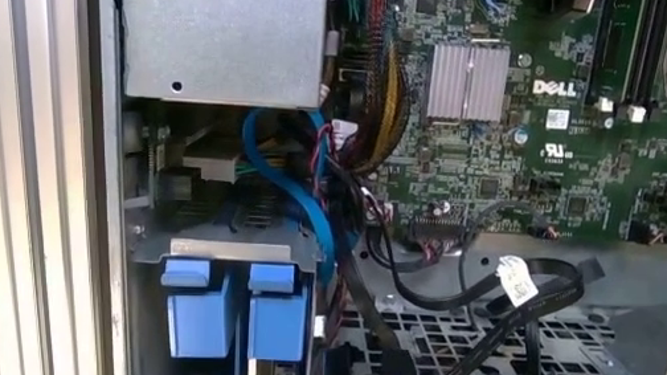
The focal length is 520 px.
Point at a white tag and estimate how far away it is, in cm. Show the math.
Location: (514, 276)
Opposite edges: (504, 255), (526, 301)
Span in the image = √((526 − 504)² + (301 − 255)²) = 51 px
True span ≈ 2.1 cm
Depth = focal length × true span / span in the image = 520 × 2.1 / 51 = 21.4 cm
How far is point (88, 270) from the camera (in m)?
0.362
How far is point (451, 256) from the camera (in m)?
0.350
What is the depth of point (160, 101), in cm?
19.3
